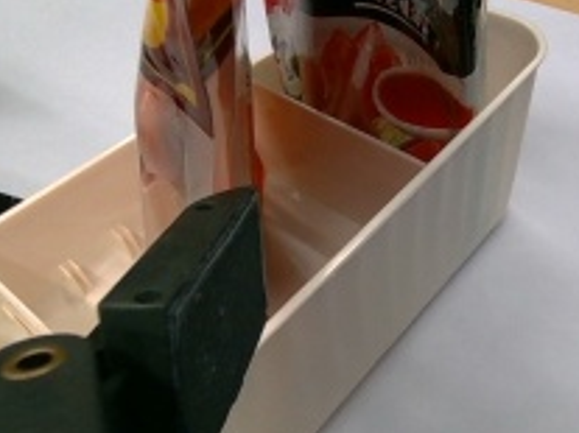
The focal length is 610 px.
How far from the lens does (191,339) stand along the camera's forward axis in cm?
7.2

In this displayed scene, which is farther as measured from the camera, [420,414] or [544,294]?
[544,294]

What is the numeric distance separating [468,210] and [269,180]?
11.4 cm

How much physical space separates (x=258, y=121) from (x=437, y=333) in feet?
0.416

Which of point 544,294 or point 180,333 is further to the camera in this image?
point 544,294

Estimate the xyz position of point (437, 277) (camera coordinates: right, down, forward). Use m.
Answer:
(0.058, 0.024, 0.235)

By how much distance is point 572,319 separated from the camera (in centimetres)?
23.5

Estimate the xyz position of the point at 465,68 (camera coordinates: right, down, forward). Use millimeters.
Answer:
(54, -46, 180)

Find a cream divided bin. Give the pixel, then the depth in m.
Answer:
(401,224), 0.180 m

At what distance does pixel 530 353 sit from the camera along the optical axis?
0.752ft

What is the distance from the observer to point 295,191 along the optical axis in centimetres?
29.7

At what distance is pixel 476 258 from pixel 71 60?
0.312m

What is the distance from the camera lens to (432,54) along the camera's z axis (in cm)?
19.9

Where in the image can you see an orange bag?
(194, 43)

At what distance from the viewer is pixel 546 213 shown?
27.3 cm

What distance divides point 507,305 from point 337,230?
0.084 m

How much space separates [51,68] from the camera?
0.432 metres

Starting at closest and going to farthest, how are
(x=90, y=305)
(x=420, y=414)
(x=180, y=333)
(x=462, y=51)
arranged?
1. (x=180, y=333)
2. (x=462, y=51)
3. (x=420, y=414)
4. (x=90, y=305)

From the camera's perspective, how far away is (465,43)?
0.577 feet
